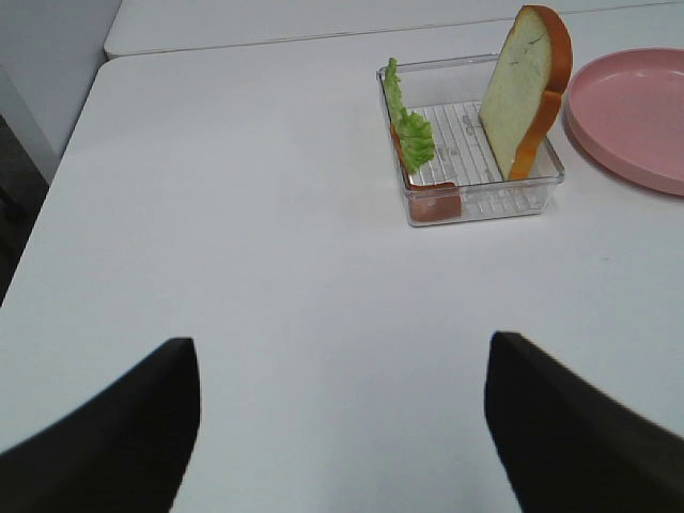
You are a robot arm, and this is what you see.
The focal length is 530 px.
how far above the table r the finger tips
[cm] about 24.5 cm
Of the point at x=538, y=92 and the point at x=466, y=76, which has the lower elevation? the point at x=466, y=76
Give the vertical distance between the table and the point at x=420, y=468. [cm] about 0.0 cm
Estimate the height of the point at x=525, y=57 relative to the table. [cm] about 10.3 cm
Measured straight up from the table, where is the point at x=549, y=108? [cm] about 8.7 cm
